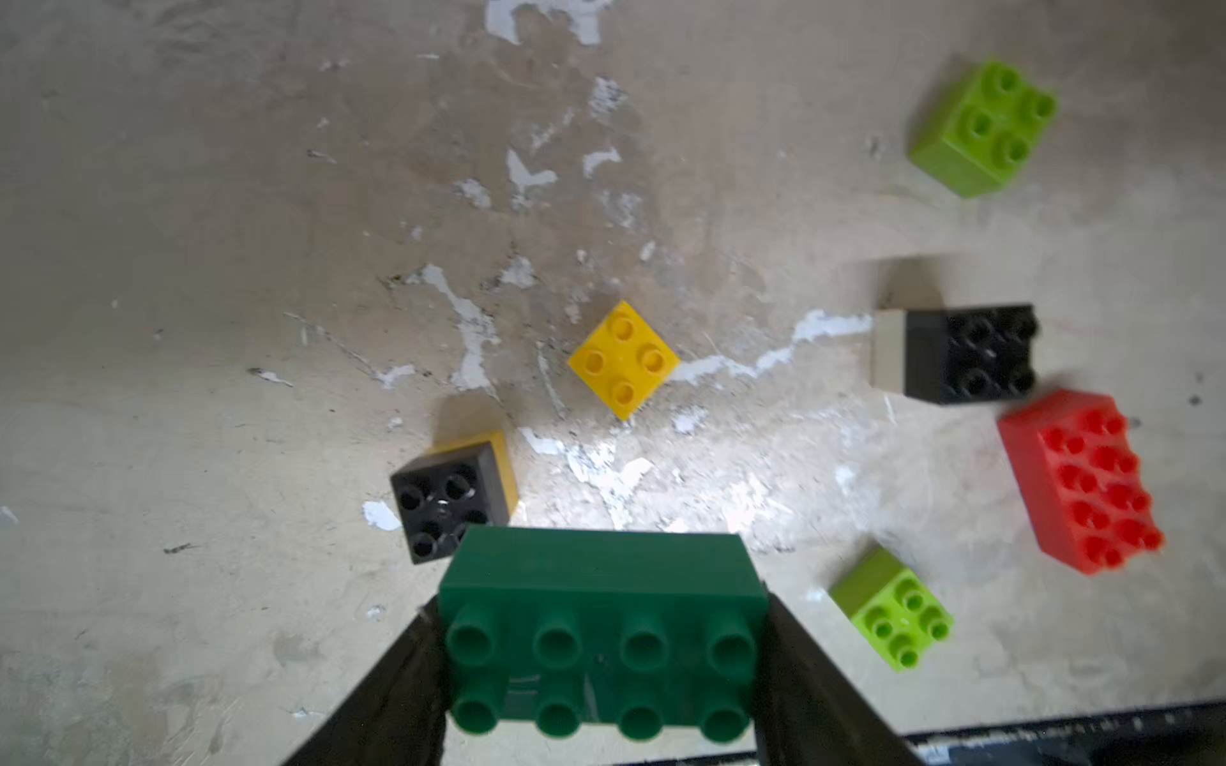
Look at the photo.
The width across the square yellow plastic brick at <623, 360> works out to 0.032 m.
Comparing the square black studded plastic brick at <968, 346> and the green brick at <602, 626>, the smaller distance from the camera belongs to the green brick.
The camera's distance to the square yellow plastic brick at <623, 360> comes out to 0.164 m.
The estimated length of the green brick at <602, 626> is 0.057 m.
